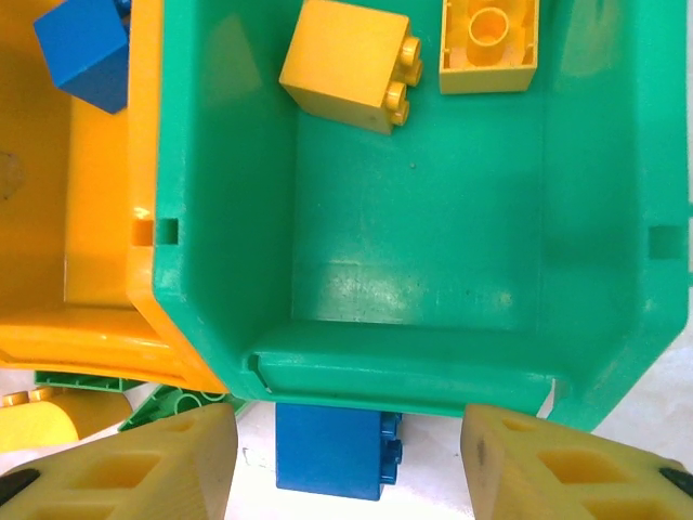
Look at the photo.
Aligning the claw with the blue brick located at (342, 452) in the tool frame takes 0.1 inches left and 2.0 inches down.
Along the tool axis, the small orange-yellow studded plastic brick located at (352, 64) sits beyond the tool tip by 3.6 inches.
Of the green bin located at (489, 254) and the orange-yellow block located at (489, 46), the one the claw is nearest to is the green bin.
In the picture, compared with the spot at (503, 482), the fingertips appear higher.
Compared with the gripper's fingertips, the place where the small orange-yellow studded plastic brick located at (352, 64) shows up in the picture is higher.
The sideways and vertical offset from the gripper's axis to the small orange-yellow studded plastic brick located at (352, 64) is 0.1 inches right and 2.8 inches up.
